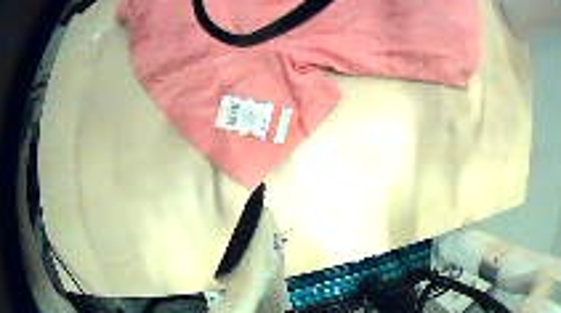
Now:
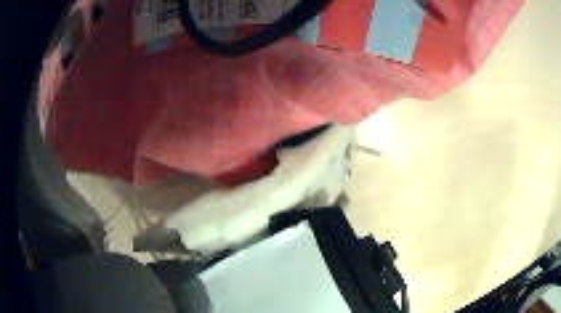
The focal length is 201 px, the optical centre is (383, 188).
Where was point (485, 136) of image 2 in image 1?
[320, 161]
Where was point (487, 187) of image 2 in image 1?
[325, 182]
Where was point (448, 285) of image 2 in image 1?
[313, 233]
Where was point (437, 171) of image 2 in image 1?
[300, 170]
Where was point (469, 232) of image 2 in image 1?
[318, 202]
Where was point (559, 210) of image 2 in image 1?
[395, 212]
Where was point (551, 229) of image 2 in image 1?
[393, 225]
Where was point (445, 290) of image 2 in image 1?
[312, 237]
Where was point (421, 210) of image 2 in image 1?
[294, 184]
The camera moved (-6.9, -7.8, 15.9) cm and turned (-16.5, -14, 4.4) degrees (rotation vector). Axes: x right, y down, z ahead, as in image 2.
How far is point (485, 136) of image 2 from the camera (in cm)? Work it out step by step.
Match in image 1: (320, 161)
Lens distortion: too large to triangulate
Depth ≈ 8.2 cm
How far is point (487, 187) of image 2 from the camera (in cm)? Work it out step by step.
Match in image 1: (325, 182)
Lens distortion: too large to triangulate
Depth ≈ 9.6 cm
